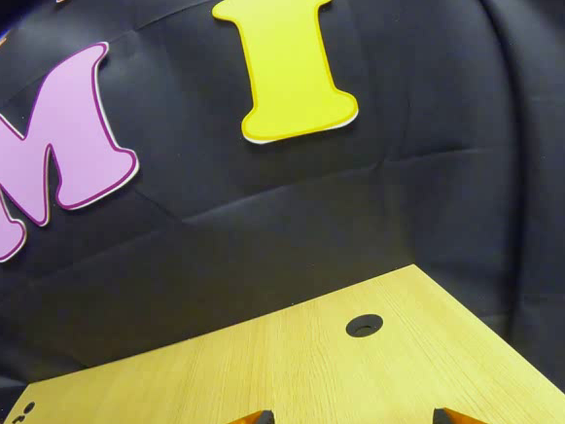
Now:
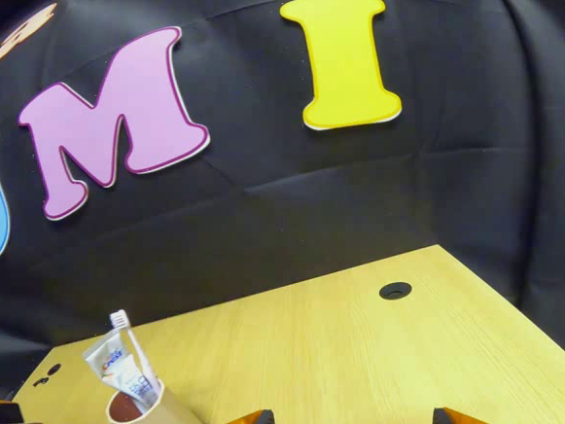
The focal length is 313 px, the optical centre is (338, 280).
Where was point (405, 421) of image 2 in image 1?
out of view
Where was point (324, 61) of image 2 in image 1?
[262, 63]
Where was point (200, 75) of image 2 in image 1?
[129, 92]
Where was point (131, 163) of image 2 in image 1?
[62, 198]
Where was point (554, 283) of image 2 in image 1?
[548, 299]
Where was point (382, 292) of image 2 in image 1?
[350, 326]
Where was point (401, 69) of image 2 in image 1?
[355, 66]
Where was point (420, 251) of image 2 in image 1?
[393, 274]
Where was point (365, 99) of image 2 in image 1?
[313, 103]
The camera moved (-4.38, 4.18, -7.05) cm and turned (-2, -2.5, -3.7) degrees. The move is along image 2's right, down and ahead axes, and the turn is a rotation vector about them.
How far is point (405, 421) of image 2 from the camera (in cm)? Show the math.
Same point in image 1: out of view, so can't triangulate
Depth by eye ≈ 28.0 cm
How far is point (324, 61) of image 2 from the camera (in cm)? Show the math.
Same point in image 1: (262, 63)
Lens distortion: too large to triangulate
Depth by eye ≈ 38.5 cm
